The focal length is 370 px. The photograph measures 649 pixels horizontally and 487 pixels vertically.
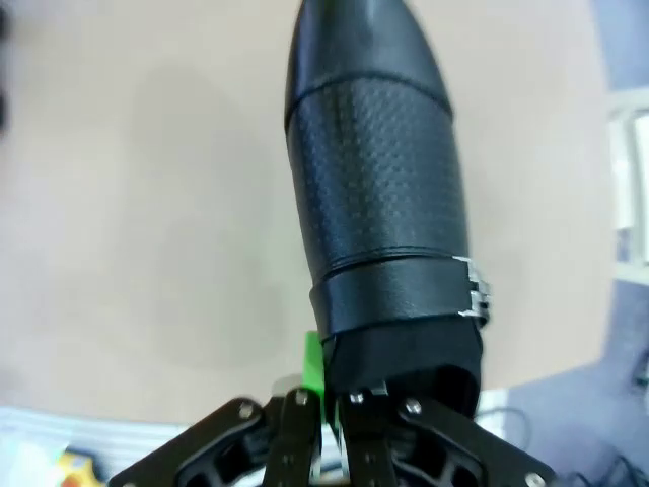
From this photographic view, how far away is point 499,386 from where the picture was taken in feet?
1.167

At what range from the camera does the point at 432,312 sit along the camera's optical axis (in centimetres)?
10.8

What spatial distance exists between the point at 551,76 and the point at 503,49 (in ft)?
0.191

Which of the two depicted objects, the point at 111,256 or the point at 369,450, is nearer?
the point at 369,450

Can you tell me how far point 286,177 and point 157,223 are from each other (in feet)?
0.410

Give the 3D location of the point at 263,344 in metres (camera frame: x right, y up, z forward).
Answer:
(-0.058, -0.090, 0.337)

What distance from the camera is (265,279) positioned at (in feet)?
1.061

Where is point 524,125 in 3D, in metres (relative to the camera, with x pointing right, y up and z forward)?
(0.187, 0.116, 0.297)

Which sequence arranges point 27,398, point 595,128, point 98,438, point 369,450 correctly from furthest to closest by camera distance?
point 98,438 → point 27,398 → point 595,128 → point 369,450

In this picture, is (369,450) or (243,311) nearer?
(369,450)

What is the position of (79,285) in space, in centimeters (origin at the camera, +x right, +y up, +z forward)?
(-25.4, -3.7, 32.2)

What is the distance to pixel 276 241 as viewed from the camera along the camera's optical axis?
31.6cm

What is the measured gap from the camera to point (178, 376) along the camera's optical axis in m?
0.344

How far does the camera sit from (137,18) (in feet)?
0.873

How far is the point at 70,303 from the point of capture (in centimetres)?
32.5

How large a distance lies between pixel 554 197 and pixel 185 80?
1.187ft

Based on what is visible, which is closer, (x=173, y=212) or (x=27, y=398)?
(x=173, y=212)

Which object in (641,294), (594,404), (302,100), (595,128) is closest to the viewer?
(302,100)

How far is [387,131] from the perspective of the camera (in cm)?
11.8

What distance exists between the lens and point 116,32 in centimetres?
26.8

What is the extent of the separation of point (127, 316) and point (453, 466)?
33.8 centimetres

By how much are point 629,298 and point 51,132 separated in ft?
6.183

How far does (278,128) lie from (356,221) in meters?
0.207
